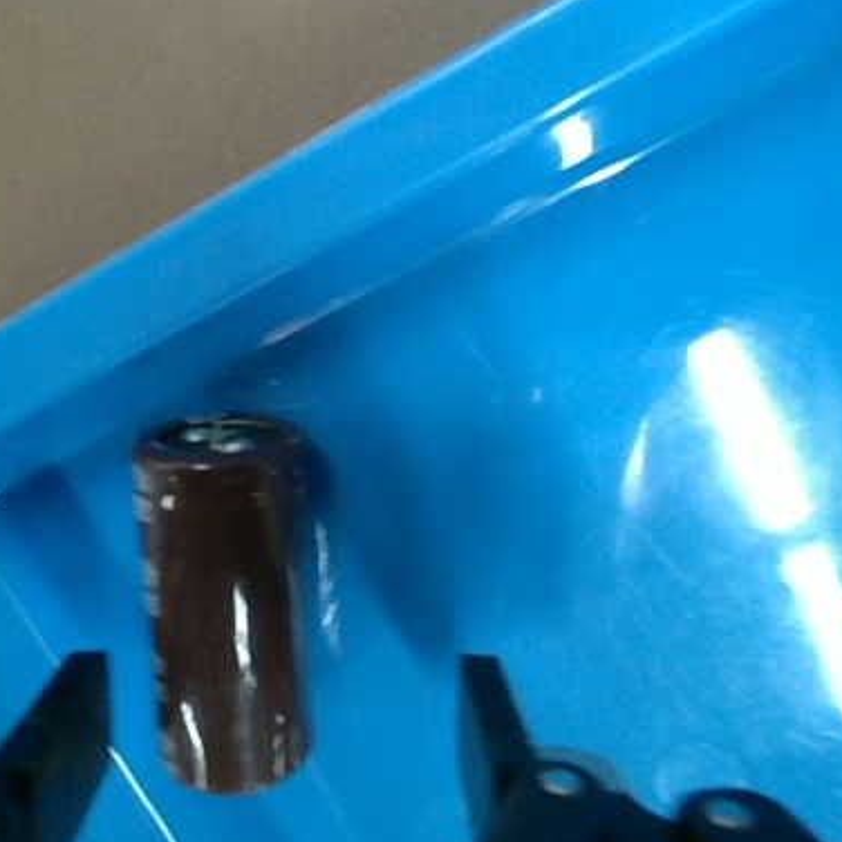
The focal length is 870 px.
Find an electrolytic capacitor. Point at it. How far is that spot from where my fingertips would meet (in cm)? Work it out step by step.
Where the fingertips would meet: pixel (282, 722), depth ≈ 16.4 cm
Electrolytic capacitor: pixel (225, 601), depth ≈ 13.8 cm
Ahead = object depth - fingertip depth = 13.8 - 16.4 = -2.6 cm
Right of the fingertips ≈ -0.7 cm
Down from the fingertips ≈ -2.9 cm
Total distance = √(ahead² + right² + down²) = √((-2.6)² + (-0.7)² + (-2.9)²) = 4.0 cm
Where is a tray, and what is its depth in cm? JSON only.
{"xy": [688, 117], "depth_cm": 13.6}
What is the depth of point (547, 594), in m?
0.16
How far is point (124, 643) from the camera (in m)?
0.18
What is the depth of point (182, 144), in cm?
15.3
